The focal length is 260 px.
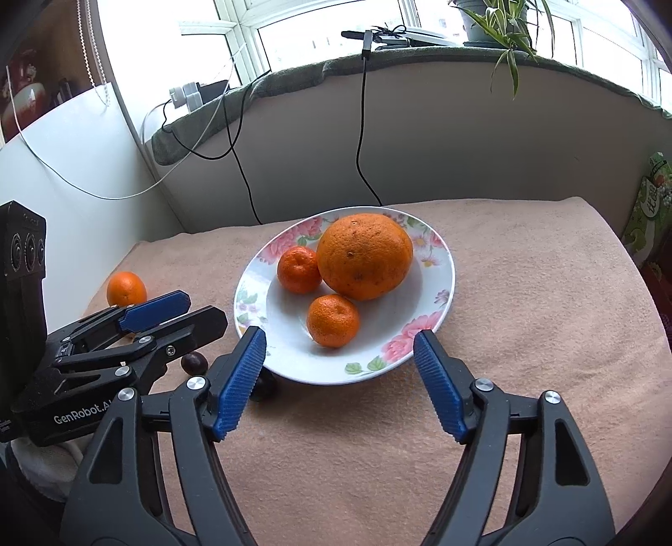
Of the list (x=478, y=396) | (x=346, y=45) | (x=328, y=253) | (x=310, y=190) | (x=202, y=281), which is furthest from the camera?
(x=346, y=45)

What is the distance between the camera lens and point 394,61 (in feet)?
0.926

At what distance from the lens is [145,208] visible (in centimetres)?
47.7

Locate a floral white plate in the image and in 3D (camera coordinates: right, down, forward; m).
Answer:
[436,295], at (0.068, 0.020, 0.169)

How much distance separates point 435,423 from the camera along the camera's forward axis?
128mm

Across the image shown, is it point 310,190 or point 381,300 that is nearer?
point 381,300

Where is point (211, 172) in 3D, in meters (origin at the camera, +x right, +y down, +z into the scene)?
(-0.254, -0.188, 0.456)

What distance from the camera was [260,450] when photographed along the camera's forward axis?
0.136 meters

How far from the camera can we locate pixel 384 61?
28.5cm

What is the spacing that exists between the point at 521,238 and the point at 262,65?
1.225 meters

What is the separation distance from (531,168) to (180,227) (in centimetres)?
80.7

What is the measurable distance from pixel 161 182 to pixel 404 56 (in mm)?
579

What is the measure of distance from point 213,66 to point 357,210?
38.71 inches

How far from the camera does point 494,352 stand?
14.9cm

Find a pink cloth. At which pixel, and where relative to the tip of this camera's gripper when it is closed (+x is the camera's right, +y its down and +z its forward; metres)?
(525,314), offset (0.146, 0.002, 0.031)

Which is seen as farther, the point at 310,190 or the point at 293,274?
the point at 310,190

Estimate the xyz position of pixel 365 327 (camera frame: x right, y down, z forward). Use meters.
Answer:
(0.021, 0.046, 0.188)

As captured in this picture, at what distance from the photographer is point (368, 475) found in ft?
0.373

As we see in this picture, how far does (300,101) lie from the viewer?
0.345 m
